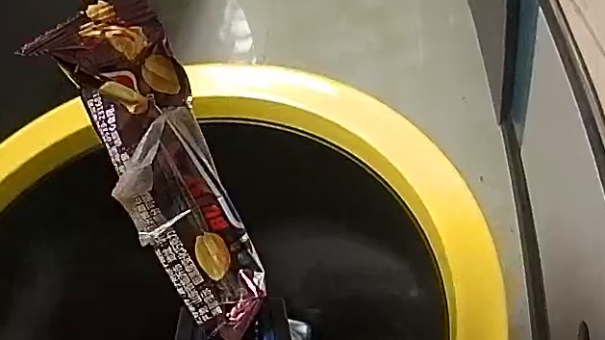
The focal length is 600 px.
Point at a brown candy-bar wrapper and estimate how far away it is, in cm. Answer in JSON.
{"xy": [113, 49], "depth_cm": 11.0}
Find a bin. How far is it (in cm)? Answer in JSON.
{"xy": [22, 297], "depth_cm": 31.5}
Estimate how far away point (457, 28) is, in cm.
103.8
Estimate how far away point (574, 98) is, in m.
0.379
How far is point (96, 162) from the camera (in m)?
0.315
